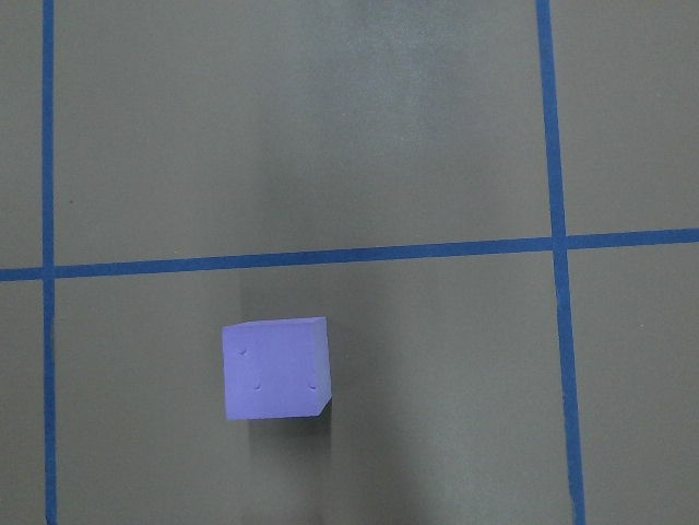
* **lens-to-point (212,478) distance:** 38.8 cm
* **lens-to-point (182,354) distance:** 39.6 cm
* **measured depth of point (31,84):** 42.1 cm
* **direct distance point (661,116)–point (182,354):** 40.3 cm
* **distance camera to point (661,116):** 36.8 cm
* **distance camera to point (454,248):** 37.9 cm
